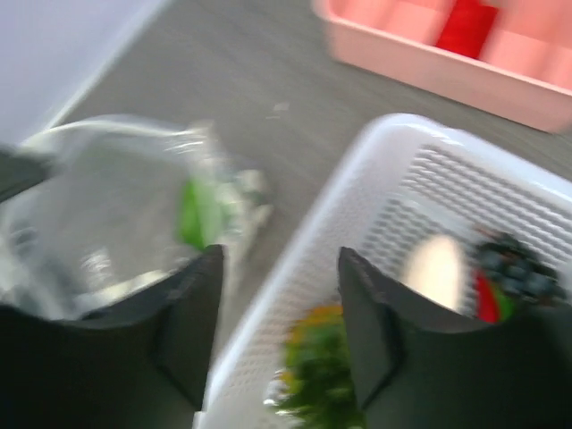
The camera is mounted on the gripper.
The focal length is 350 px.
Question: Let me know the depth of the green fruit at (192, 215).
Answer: Depth: 36.6 centimeters.

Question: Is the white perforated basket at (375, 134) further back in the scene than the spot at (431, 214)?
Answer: no

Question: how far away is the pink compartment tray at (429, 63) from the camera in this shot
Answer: Roughly 35.8 centimeters.

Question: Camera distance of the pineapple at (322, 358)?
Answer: I'd say 28.5 centimeters.

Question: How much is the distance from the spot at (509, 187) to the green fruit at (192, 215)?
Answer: 29.8 centimeters

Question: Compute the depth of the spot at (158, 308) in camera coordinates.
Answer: Around 8.1 centimeters.

